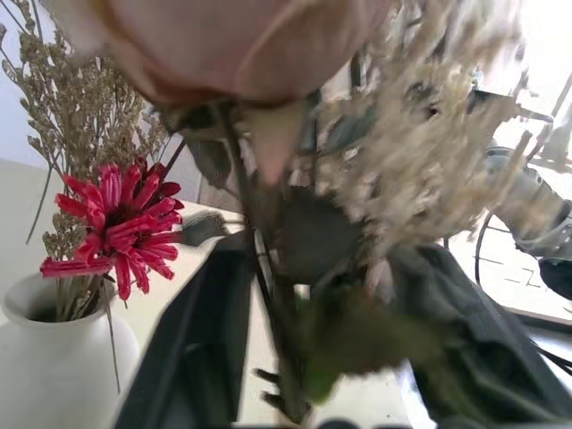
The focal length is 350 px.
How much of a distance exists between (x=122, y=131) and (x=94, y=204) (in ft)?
0.124

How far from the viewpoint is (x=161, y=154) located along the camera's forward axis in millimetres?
176

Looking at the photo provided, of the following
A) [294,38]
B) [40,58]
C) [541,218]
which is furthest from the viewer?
[541,218]

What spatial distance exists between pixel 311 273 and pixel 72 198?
111 mm

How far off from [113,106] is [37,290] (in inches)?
4.20

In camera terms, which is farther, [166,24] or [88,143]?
[88,143]

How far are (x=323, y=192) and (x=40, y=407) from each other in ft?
0.578

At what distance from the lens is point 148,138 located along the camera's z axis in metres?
0.168

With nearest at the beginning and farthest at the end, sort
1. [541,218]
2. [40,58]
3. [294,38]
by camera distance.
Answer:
[294,38]
[40,58]
[541,218]

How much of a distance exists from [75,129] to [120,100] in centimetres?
2.3

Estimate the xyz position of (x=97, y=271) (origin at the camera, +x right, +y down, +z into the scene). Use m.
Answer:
(-0.074, 0.021, 0.138)

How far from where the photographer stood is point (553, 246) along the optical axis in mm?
320

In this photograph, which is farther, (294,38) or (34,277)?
(34,277)

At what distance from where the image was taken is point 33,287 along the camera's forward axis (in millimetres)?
184

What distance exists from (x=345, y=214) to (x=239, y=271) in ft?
0.087

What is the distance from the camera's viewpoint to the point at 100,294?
0.598ft

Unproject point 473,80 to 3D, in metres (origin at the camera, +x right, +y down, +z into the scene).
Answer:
(0.035, -0.025, 0.065)

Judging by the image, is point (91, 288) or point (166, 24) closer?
point (166, 24)

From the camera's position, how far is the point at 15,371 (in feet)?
0.531

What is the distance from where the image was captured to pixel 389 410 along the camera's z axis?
337mm

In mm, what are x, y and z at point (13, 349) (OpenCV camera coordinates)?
(-128, 62, 164)

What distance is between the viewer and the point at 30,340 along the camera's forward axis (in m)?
0.164

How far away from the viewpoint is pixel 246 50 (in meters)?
0.068
